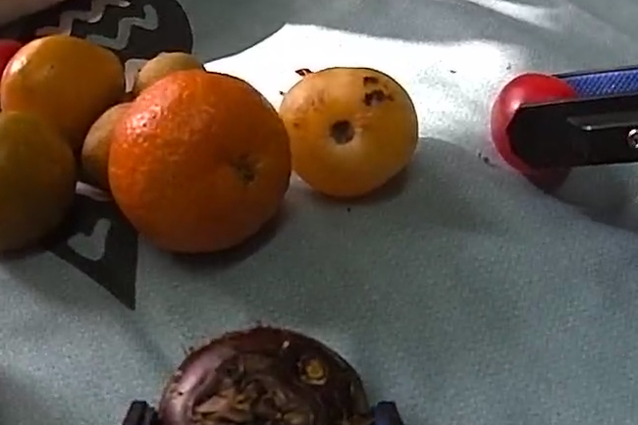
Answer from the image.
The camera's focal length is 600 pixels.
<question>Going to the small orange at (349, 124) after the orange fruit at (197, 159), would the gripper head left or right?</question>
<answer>right</answer>
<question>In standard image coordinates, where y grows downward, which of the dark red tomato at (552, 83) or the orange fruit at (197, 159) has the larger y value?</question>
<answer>the orange fruit</answer>
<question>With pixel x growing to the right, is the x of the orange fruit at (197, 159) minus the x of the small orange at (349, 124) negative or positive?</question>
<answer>negative</answer>
